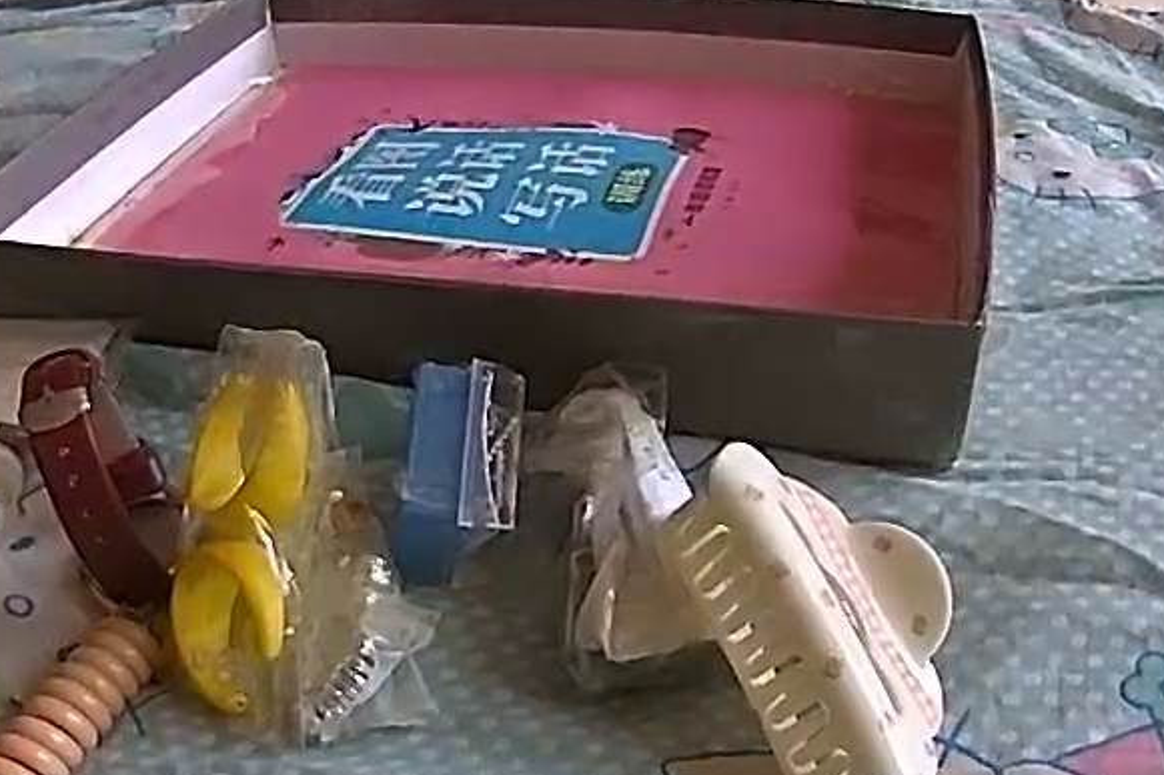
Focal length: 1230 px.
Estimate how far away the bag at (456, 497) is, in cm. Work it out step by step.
Real span ≈ 5.1 cm
Endpoints: (443, 583), (477, 361)
Span in the image = √((477 − 443)² + (583 − 361)²) = 225 px
Depth = focal length × real span ÷ span in the image = 1230 × 5.1 ÷ 225 = 27.9 cm
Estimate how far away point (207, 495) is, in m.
0.250
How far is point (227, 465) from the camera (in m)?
0.247
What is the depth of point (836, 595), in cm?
23.1
